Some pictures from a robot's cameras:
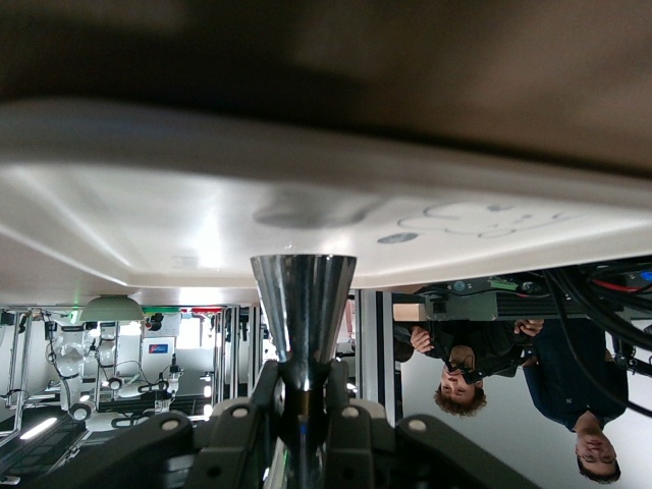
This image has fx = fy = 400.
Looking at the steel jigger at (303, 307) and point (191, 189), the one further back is the steel jigger at (303, 307).
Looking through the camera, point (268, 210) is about 12.2 cm away.
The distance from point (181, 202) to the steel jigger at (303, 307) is 5.1 cm.
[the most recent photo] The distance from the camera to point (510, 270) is 22.0 cm.
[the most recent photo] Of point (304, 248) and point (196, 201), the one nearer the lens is point (196, 201).
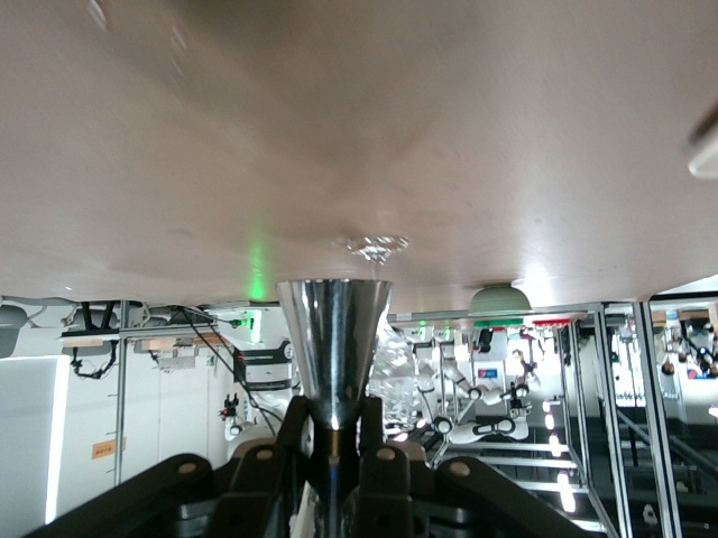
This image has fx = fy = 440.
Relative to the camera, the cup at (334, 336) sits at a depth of 13.3 cm.
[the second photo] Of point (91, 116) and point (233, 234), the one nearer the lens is point (91, 116).
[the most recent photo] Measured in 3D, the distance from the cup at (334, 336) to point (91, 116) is 15.8 cm.
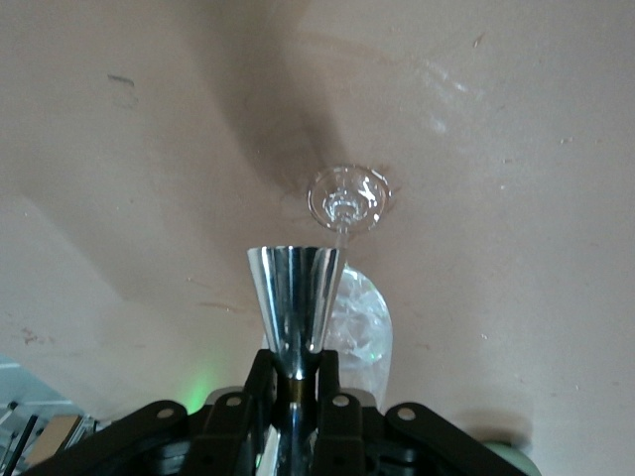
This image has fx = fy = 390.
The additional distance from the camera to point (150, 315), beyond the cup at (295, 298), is 36.1 cm.
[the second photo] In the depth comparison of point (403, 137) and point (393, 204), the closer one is point (403, 137).
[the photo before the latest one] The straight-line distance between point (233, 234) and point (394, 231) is 15.4 cm.
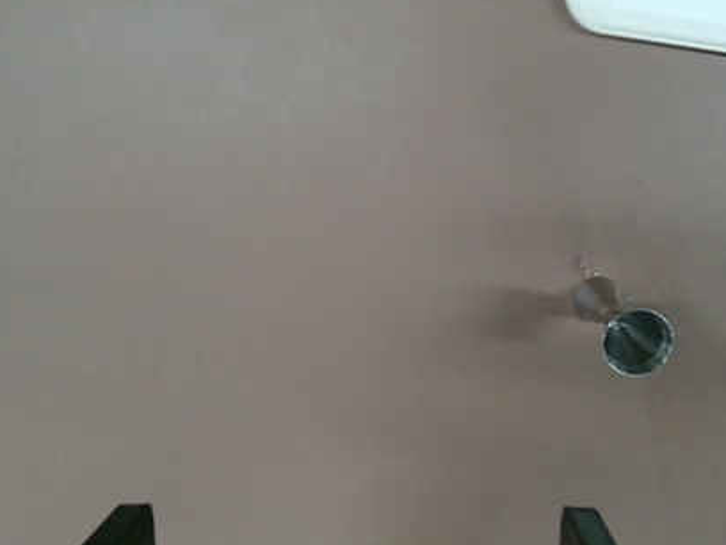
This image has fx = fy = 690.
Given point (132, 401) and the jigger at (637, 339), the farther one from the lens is point (132, 401).
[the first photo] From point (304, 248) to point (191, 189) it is 9.7 cm.
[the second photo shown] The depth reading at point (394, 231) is 42.7 cm.
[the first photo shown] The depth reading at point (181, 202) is 11.1 cm.
